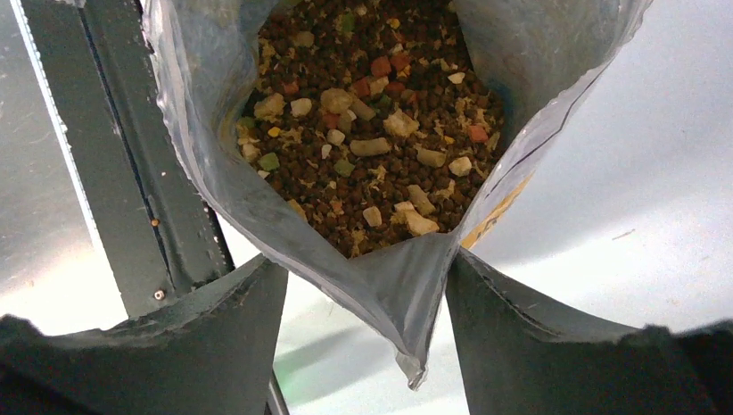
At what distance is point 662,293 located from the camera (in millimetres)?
389

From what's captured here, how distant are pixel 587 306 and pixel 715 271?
0.135 metres

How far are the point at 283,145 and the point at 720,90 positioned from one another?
1.478 ft

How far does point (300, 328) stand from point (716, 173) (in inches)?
18.09

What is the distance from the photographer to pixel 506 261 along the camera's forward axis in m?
0.395

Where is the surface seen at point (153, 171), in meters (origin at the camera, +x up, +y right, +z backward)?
(0.039, -0.230, -0.411)

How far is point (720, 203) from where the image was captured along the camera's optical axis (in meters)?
0.391

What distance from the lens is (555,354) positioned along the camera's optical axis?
6.1 cm

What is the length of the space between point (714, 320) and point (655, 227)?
0.359ft

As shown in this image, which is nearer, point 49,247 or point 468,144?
point 468,144

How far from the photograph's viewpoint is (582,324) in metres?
0.074

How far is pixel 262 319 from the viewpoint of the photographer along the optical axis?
117 millimetres

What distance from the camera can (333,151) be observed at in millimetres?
276

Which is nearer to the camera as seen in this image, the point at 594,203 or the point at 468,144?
the point at 468,144

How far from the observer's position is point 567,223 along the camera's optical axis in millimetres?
395

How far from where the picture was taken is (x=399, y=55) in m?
0.291

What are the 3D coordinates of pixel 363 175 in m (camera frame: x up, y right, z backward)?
(0.022, -0.002, -0.268)

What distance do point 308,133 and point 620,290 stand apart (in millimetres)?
351

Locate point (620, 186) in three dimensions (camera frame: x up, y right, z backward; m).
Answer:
(0.022, 0.263, -0.395)

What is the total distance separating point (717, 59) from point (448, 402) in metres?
0.453

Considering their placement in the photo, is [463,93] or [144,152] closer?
[463,93]
